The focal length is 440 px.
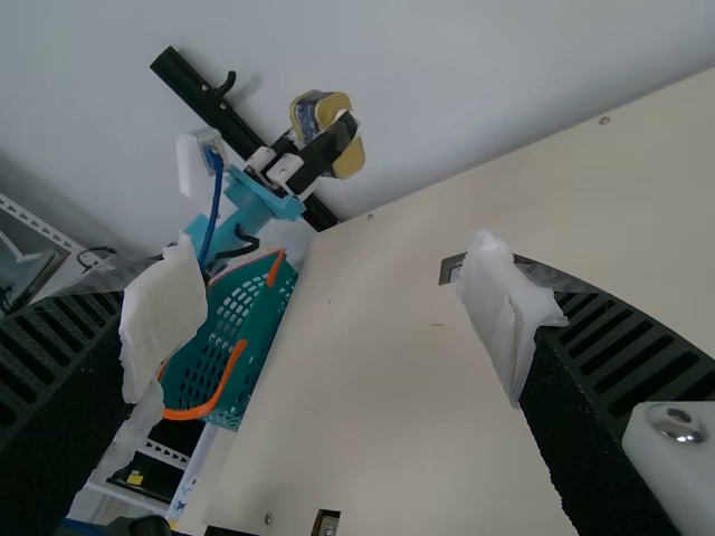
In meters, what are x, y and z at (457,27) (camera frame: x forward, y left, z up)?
(0.649, -0.148, 0.358)

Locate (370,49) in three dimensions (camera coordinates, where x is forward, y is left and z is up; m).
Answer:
(0.706, -0.019, 0.353)

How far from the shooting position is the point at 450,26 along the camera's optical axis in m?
0.650

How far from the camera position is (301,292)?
0.892 meters

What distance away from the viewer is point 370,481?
1.701ft

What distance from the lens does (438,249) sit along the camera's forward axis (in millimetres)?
695

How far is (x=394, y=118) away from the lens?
78.8 centimetres

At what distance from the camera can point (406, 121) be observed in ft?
2.580

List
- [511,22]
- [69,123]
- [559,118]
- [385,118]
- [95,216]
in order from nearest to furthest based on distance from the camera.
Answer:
[511,22] → [559,118] → [385,118] → [69,123] → [95,216]

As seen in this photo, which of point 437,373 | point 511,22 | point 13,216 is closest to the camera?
point 437,373

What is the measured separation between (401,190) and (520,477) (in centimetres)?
60.7

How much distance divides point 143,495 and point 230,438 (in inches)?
31.54

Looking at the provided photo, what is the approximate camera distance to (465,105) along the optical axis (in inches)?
29.04

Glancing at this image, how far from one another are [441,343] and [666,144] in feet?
1.226

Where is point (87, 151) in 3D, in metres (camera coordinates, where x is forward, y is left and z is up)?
(1.052, 0.656, 0.282)

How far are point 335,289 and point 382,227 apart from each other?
0.491 feet

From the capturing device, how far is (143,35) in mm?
780

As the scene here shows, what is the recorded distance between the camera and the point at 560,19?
0.609 m

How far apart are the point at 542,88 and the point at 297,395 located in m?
0.621

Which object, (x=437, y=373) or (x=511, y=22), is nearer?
(x=437, y=373)

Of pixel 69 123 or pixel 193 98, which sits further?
pixel 69 123

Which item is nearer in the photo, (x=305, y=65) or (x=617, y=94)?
(x=617, y=94)

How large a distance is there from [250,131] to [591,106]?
60.8cm
